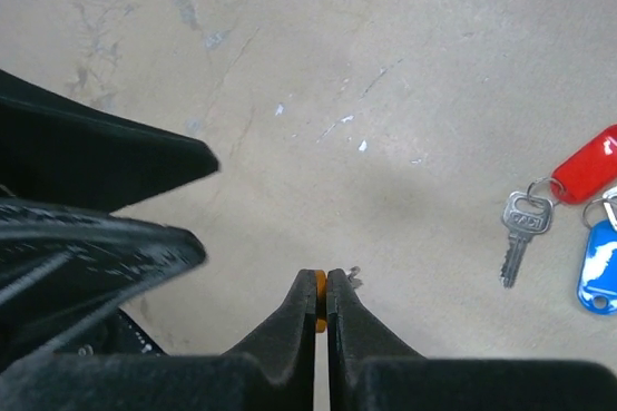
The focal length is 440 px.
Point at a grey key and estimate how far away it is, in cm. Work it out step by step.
Location: (527, 215)
Edges: (509, 287), (532, 197)
Apparent size = sqrt((532 - 509)^2 + (287 - 197)^2) = 93 px
Actual size ≈ 5.1 cm
Depth = focal length * actual size / apparent size = 440 * 5.1 / 93 = 24.1 cm
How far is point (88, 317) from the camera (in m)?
0.135
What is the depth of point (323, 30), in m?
0.293
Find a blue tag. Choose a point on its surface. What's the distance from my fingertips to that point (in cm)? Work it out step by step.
Where the fingertips would meet: pixel (322, 278), depth ≈ 15.0 cm
Blue tag: pixel (611, 251), depth ≈ 21.6 cm
Forward = object depth - fingertip depth = 21.6 - 15.0 = 6.6 cm
Right of the fingertips ≈ 14.4 cm
Down from the fingertips ≈ -0.6 cm
Straight-line distance = sqrt(forward^2 + right^2 + down^2) = sqrt(6.6^2 + 14.4^2 + (-0.6)^2) = 15.9 cm
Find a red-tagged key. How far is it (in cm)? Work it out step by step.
Location: (616, 148)
Edges: (586, 145), (612, 180)
Apparent size = sqrt((612 - 586)^2 + (180 - 145)^2) = 44 px
Actual size ≈ 2.2 cm
Depth = focal length * actual size / apparent size = 440 * 2.2 / 44 = 22.0 cm
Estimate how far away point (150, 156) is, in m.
0.153
